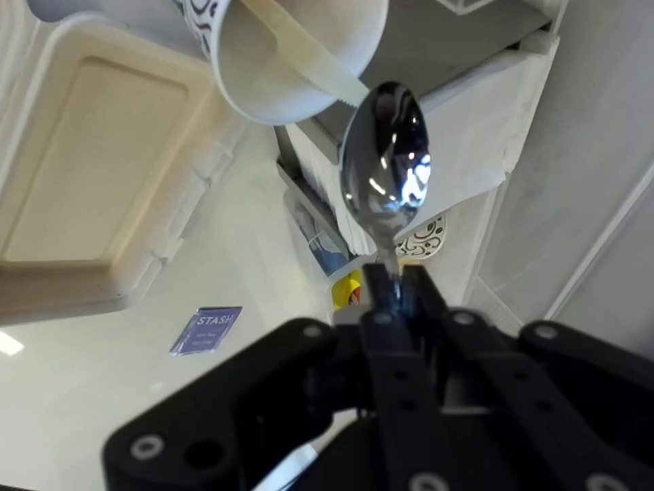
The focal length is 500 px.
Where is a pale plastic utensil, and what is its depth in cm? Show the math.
Pixel: (317, 65)
Opposite edges: (289, 65), (314, 37)
Size in pixels = √((314 − 289)² + (65 − 37)²) = 38 px
True size ≈ 1.8 cm
Depth = focal length × true size ÷ size in pixels = 500 × 1.8 ÷ 38 = 23.7 cm
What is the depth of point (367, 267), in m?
0.17
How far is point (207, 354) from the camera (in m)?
0.65
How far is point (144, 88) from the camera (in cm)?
31.5
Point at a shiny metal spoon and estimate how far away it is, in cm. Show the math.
Pixel: (384, 160)
Opposite edges: (339, 168), (430, 168)
Size in pixels = 430 − 339 = 91 px
True size ≈ 3.3 cm
Depth = focal length × true size ÷ size in pixels = 500 × 3.3 ÷ 91 = 18.1 cm
